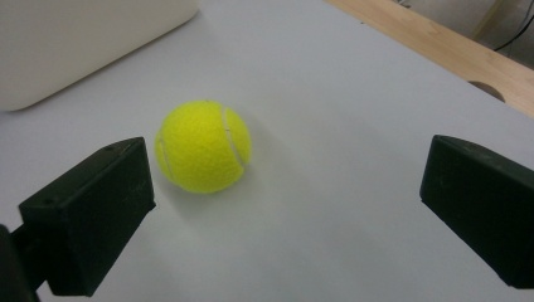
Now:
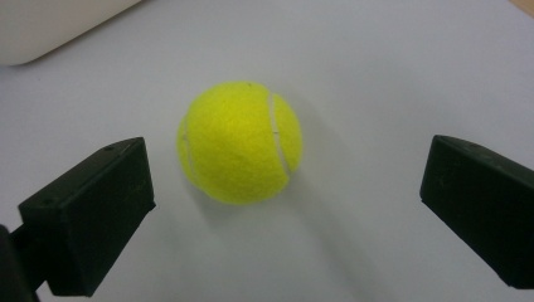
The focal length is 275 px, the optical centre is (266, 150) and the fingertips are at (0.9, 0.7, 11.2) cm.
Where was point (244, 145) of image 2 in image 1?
[204, 138]
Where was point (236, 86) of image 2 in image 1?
[197, 102]
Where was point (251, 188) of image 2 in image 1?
[212, 171]
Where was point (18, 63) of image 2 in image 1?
[18, 108]
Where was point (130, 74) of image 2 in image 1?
[114, 110]
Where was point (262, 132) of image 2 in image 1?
[217, 129]
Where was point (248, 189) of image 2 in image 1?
[210, 172]
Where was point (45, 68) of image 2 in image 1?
[41, 111]
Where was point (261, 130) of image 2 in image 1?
[216, 127]
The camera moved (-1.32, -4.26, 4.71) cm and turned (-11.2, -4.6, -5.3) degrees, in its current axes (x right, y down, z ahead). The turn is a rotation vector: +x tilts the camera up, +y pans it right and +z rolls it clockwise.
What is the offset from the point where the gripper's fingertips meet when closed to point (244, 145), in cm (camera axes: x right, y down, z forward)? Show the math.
Same point in image 1: (204, 138)
Lens distortion: small
Without the rotation = (204, 138) rotated by (11.2, 4.6, 5.3) degrees = (229, 79)
Parallax in y = 79 − 145 = -66 px
Pixels from centre = 79 − 150 = -71 px
Depth = (focal length × move down − pixels from centre × move ahead) / parallax = (275 × (-4.26) − (-71) × 4.71) / (-66) = (-1171.5 − (-334.41)) / (-66) = -837.09 / (-66) = 12.7 cm
Right of the camera = (x − centre x) × depth / focal length = (244 − 266) × 12.7 / 275 = -1.0 cm
Down from the camera = (y − centre y) × depth / focal length = (145 − 150) × 12.7 / 275 = -0.2 cm
From the fingertips = (right, down, depth) − fingertips = (-1.0, -0.2, 12.7) − (0.9, 0.7, 11.2) = (-1.9, -0.9, 1.5) cm
Would the fingertips close on that exact spot? no
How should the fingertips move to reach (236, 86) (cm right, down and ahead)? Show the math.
Same point in image 1: (197, 102)
Lens distortion: small
Without the rotation = (197, 102) rotated by (11.2, 4.6, 5.3) degrees = (224, 40)
Parallax in y = 40 − 86 = -46 px
Pixels from centre = 40 − 150 = -110 px
Depth = (focal length × move down − pixels from centre × move ahead) / parallax = (275 × (-4.26) − (-110) × 4.71) / (-46) = (-1171.5 − (-518.1)) / (-46) = -653.4 / (-46) = 14.2 cm
Right of the camera = (x − centre x) × depth / focal length = (236 − 266) × 14.2 / 275 = -1.5 cm
Down from the camera = (y − centre y) × depth / focal length = (86 − 150) × 14.2 / 275 = -3.3 cm
From the fingertips = (right, down, depth) − fingertips = (-1.5, -3.3, 14.2) − (0.9, 0.7, 11.2) = (-2.4, -4.0, 3.0) cm
Would the fingertips close on that exact spot? no
